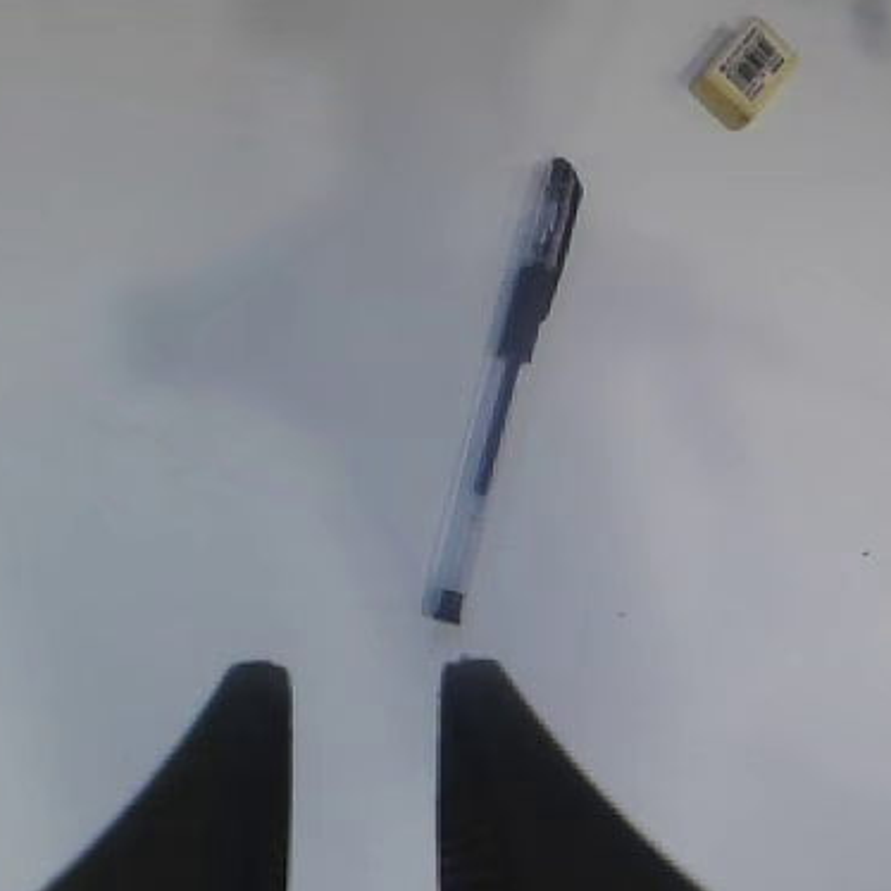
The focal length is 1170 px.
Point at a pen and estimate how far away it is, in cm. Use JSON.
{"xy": [549, 237], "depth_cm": 36.0}
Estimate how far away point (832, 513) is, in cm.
38.1
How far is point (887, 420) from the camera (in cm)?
39.3
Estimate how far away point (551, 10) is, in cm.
38.3
